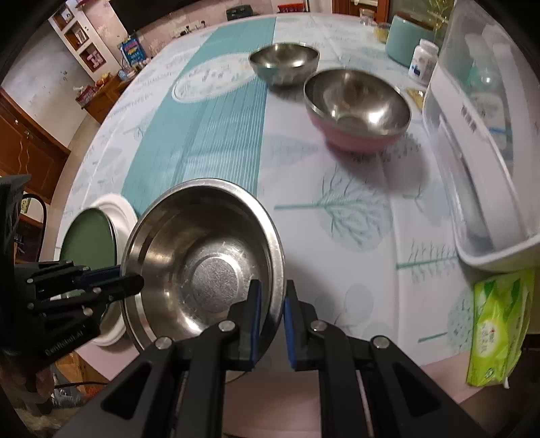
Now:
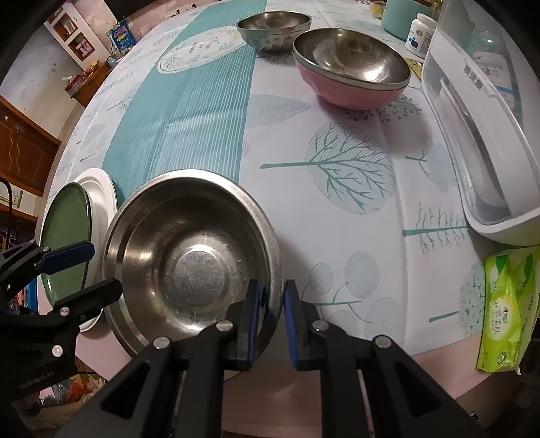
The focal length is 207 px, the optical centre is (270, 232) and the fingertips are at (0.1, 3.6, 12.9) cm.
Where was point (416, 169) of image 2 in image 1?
[412, 206]
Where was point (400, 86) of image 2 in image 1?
[401, 130]
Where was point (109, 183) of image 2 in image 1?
[131, 211]
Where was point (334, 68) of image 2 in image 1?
[341, 110]
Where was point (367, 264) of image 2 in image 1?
[363, 294]
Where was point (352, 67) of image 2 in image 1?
[357, 108]
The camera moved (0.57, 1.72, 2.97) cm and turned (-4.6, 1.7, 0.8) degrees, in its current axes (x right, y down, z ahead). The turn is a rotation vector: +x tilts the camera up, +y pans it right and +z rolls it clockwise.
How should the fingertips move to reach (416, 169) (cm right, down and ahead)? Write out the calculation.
Match in image 1: (412, 206)
Lens distortion: too large to triangulate
Estimated depth ≈ 16.1 cm
Right of the camera ≈ 14.5 cm
Down from the camera ≈ -6.3 cm
From the fingertips = (right, down, depth) − fingertips = (14.5, -6.3, 16.1) − (0.1, 3.6, 12.9) = (14.4, -9.9, 3.2) cm
Between the fingers? no
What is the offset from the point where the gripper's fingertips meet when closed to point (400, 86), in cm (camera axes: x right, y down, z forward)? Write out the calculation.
Match in image 1: (401, 130)
Lens distortion: too large to triangulate
Estimated depth ≈ 11.8 cm
Right of the camera ≈ 11.2 cm
Down from the camera ≈ -12.7 cm
From the fingertips = (right, down, depth) − fingertips = (11.2, -12.7, 11.8) − (0.1, 3.6, 12.9) = (11.1, -16.3, -1.1) cm
Between the fingers? no
